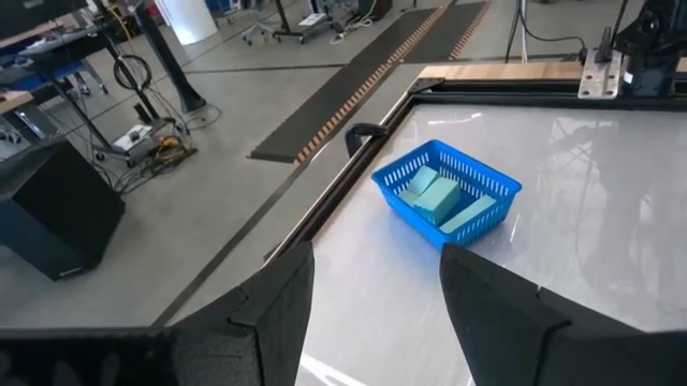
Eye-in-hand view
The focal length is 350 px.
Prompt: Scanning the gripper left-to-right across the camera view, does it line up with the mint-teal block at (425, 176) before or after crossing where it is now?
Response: after

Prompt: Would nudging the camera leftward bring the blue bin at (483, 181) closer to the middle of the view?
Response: no

